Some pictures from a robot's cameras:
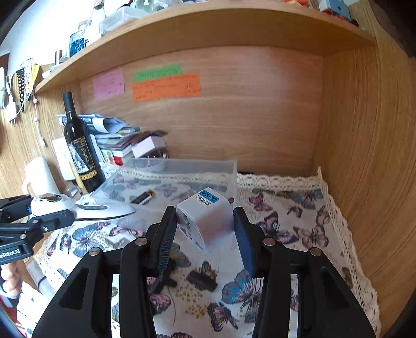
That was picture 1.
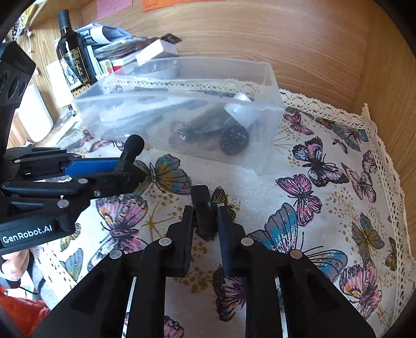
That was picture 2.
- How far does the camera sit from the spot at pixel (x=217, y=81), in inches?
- 10.3 inches
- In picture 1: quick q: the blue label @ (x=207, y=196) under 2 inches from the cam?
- No
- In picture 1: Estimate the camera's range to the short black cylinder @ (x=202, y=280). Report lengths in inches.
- 7.4 inches
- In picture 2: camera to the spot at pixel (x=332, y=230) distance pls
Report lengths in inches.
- 4.2 inches
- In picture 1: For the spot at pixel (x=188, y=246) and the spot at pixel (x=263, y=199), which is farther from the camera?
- The spot at pixel (x=263, y=199)
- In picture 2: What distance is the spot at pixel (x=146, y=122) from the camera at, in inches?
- 5.9 inches
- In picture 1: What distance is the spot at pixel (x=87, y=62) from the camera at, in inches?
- 10.7 inches
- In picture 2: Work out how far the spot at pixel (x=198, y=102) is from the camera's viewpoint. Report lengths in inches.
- 4.5 inches
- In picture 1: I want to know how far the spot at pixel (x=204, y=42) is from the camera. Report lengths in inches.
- 10.6 inches
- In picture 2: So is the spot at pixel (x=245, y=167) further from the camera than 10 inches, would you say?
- No
